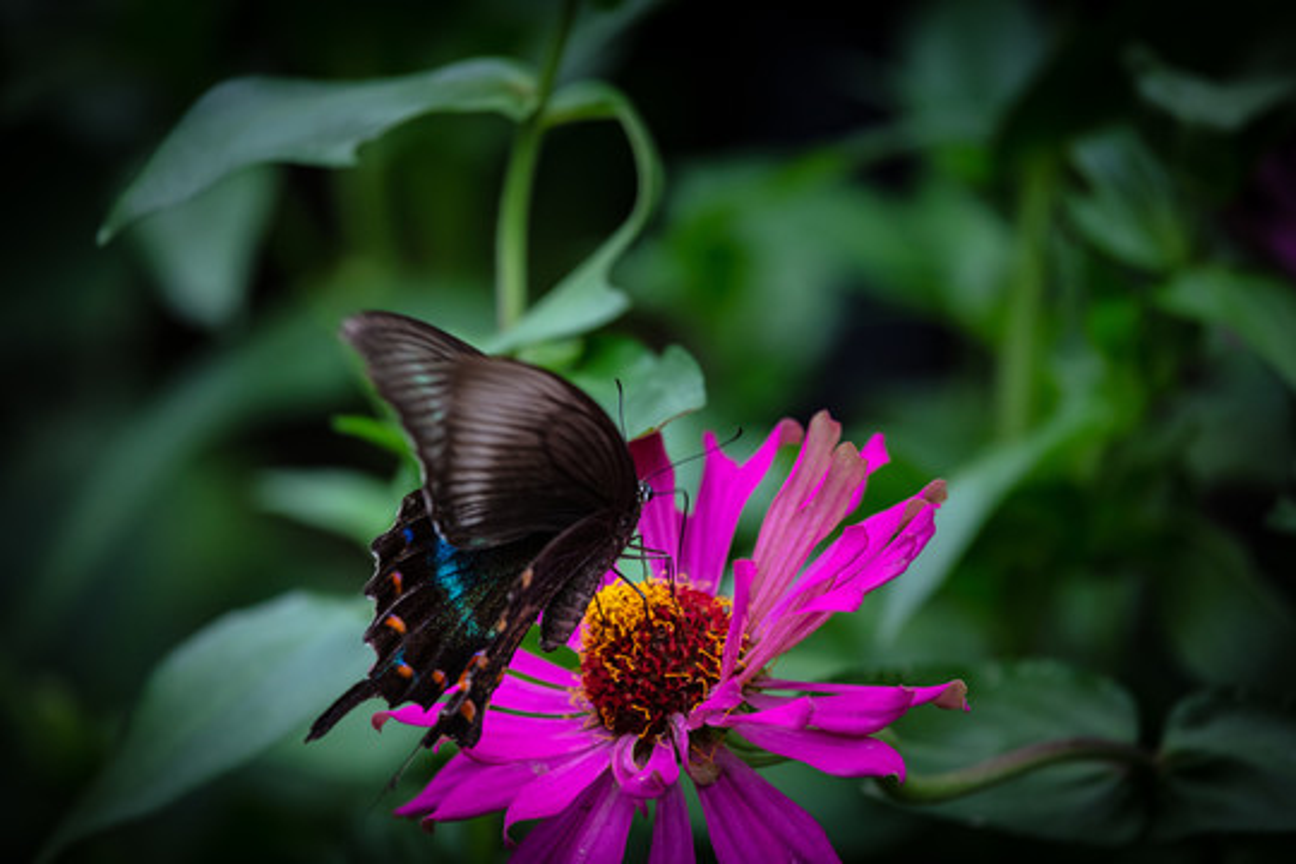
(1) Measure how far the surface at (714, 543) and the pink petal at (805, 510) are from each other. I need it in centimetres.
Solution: 3.1
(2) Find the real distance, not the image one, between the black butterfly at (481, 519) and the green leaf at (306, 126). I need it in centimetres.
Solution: 8.4
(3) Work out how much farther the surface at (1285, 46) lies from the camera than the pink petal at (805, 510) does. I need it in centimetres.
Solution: 8.7
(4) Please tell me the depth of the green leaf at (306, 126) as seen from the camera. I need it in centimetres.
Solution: 29.5
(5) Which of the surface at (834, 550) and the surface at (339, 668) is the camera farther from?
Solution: surface at (339, 668)
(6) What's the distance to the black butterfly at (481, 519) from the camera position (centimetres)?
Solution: 25.5
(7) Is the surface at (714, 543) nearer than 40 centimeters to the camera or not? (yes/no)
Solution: yes
